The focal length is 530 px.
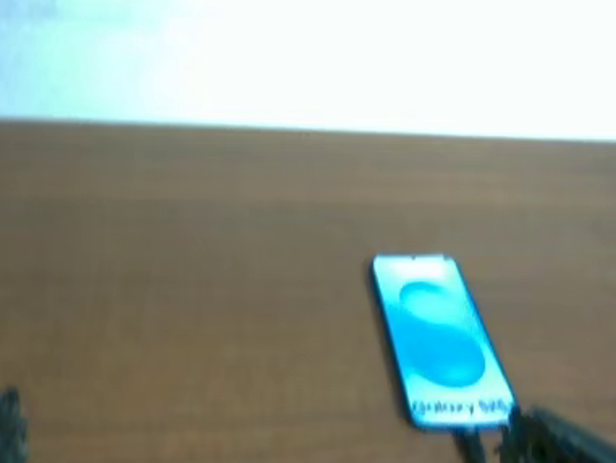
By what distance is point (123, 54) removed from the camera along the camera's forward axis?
1.821ft

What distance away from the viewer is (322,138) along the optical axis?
612 millimetres

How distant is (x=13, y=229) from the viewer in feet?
1.43

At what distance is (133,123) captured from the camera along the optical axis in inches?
23.41

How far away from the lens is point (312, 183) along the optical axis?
1.774 feet

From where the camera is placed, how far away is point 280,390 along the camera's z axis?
13.70 inches

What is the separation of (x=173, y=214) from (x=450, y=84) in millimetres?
355

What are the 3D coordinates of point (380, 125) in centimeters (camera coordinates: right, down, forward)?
(8.6, -12.8, 64.5)

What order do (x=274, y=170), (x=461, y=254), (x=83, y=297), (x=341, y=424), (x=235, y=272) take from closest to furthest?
(x=341, y=424)
(x=83, y=297)
(x=235, y=272)
(x=461, y=254)
(x=274, y=170)

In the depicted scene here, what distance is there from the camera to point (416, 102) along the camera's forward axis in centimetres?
63.1

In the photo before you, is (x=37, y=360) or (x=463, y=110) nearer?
(x=37, y=360)

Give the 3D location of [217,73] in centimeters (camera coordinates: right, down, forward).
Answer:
(-10.2, -17.5, 58.1)

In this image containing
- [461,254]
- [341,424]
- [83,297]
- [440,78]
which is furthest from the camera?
[440,78]

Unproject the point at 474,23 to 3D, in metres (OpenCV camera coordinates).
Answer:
(0.177, -0.222, 0.577)

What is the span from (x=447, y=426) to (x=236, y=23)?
0.43 meters

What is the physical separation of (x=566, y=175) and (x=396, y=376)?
366mm

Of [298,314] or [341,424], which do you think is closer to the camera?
[341,424]

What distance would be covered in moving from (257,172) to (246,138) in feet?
0.23

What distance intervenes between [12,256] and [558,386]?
0.43m

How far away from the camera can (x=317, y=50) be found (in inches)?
22.72

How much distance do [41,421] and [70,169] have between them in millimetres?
282

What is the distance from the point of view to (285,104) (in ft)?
2.01

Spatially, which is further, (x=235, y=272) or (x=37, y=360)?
(x=235, y=272)
